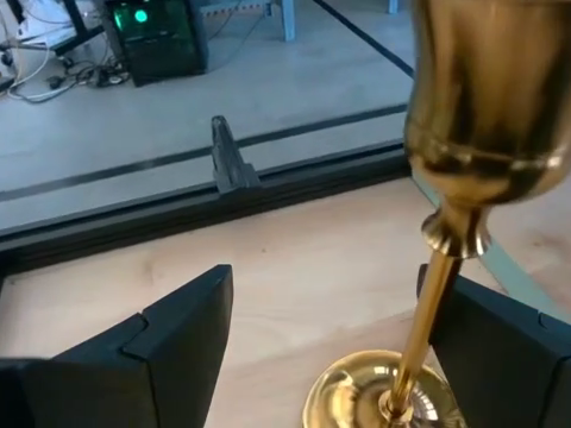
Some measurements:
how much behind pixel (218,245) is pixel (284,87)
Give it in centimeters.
My estimate is 194 centimeters.
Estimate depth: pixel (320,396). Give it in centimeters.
That's 17 centimeters.
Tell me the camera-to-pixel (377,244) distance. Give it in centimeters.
I'd say 24 centimeters.
